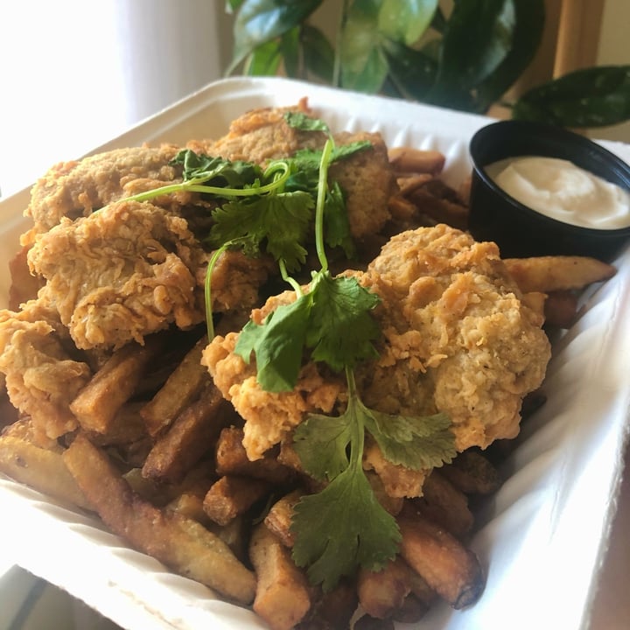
Q: Next, the distance between the green plant leaf near (277, 345) and the cilantro sprig near (339, 439).
A: around 3.3 cm
Q: how far away is the fried chicken piece near (418, 348) from the camera in this shot
A: around 30.5 cm
Q: I'm wondering how far the french fry near (157, 527) is from point (370, 163).
A: around 16.1 cm
Q: Please tell me the depth of the french fry near (157, 527) as seen from the camera.
A: around 31.0 cm
Q: distance from camera to point (94, 357)?
A: around 34.0 cm
Q: Camera distance of the green plant leaf near (277, 345)?
A: around 28.9 cm
